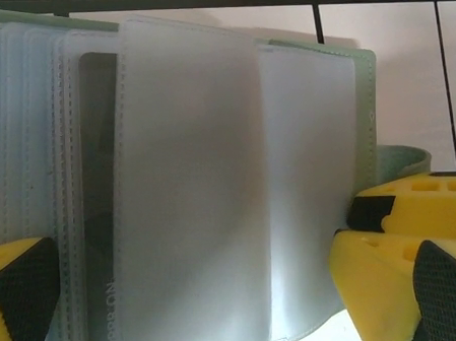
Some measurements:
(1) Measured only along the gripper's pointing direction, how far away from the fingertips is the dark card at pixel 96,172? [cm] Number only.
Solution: 1.5
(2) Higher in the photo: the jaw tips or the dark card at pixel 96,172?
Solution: the dark card at pixel 96,172
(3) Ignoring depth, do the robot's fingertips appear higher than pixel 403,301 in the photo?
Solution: yes
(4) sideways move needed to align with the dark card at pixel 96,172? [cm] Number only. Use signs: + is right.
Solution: -3.6
